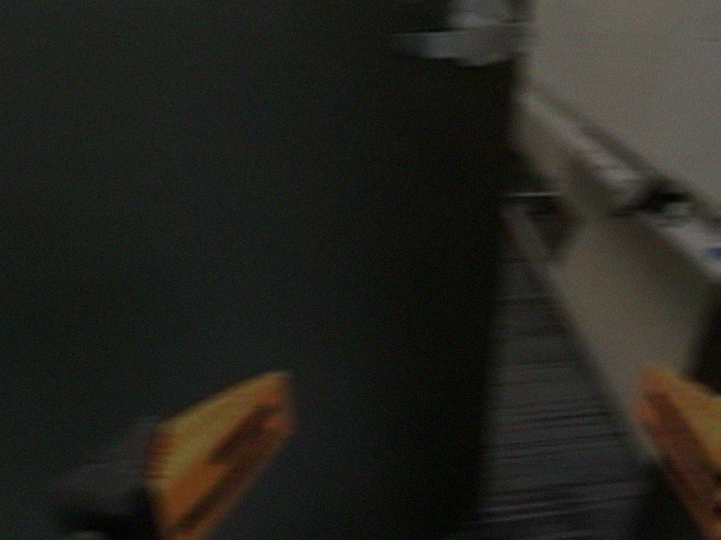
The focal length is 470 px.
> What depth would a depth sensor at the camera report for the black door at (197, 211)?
Close to 49.5 centimeters.
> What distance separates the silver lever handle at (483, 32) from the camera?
The camera is 46.0 centimeters from the silver lever handle at (483, 32).
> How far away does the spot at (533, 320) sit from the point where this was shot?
I'd estimate 161.4 centimeters.
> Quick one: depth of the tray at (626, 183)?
Somewhere near 86.2 centimeters.
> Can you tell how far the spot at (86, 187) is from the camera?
Its depth is about 44.6 centimeters.
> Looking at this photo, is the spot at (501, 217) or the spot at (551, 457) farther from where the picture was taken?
It would be the spot at (551, 457).
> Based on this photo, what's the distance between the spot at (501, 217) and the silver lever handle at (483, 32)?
The distance is about 27.7 centimeters.
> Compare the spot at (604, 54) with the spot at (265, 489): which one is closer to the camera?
The closer one is the spot at (265, 489).
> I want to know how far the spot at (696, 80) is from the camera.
I'd say 74.5 centimeters.
